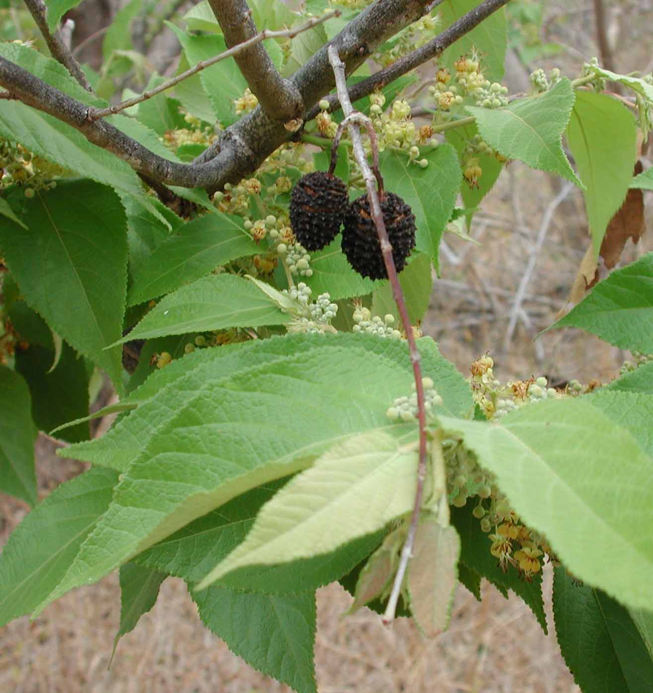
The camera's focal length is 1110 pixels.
Q: The pair of black fruits is less than 0.2 metres from camera, true? Reply YES or NO.
A: NO
Q: Depth to the bare branch in background at column 207, row 64, please. Measure in m.
A: roughly 0.328 metres
Q: If I'm looking through this camera, how far away is the large ovate leaf at column 240, row 431, in m?
A: roughly 0.262 metres
Q: what is distance of the dark spiky fruit at column 369, row 239 to the camera
Measure in m.
A: roughly 0.325 metres
Q: Measure how far the thin twig at column 404, row 316 and the pair of black fruits at column 355, row 222 are from each other. Measure in m.
A: roughly 0.078 metres
Q: How far would I have to move to get from the dark spiky fruit at column 369, row 239 to the bare branch in background at column 207, row 64 in a straight line, in m?
A: roughly 0.071 metres
Q: What's the range from the camera to the small flower cluster at column 411, row 403, in m?
A: roughly 0.270 metres
Q: depth check: the point at column 291, row 400 beyond the point at column 36, row 259? Reply YES or NO.
A: NO
